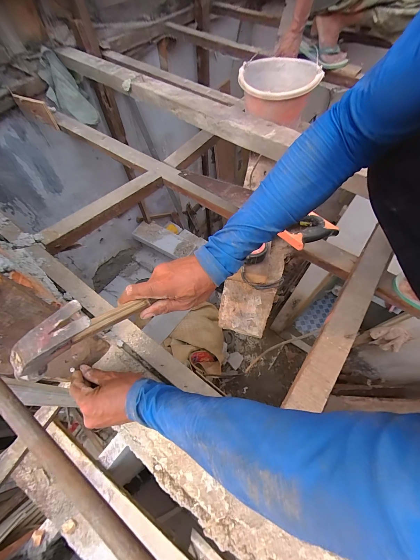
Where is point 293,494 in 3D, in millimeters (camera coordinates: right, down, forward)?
(57, 148, 162)

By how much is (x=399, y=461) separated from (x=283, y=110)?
30.31 inches

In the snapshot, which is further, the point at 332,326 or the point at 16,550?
the point at 16,550

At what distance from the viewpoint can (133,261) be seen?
2361 millimetres

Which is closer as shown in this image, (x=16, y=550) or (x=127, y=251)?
(x=16, y=550)

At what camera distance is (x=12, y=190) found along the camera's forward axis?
1269 millimetres

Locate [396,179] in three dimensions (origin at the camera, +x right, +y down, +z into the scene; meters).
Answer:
(0.263, -0.142, 0.332)

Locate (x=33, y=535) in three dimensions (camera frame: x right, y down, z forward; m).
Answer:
(-0.761, 1.099, 1.010)

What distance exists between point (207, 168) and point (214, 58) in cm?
128.9

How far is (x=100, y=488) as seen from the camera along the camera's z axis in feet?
3.498

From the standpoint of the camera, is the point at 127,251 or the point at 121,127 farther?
the point at 127,251

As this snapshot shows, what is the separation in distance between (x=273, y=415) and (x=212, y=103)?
0.863 m

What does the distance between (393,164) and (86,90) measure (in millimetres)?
1429

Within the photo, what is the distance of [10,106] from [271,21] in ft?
7.208

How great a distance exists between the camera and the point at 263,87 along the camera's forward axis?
0.757 meters

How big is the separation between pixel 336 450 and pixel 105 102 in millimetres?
1728

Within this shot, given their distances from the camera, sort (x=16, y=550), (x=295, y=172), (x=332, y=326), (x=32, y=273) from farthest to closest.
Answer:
(x=16, y=550)
(x=332, y=326)
(x=32, y=273)
(x=295, y=172)

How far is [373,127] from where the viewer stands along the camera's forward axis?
0.245 meters

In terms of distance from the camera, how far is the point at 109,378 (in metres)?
0.365

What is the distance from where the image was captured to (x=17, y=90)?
1.005m

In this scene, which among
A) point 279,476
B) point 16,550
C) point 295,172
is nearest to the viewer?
point 279,476

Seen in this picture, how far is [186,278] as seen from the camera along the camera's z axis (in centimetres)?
32.6

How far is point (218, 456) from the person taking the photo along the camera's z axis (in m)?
0.214
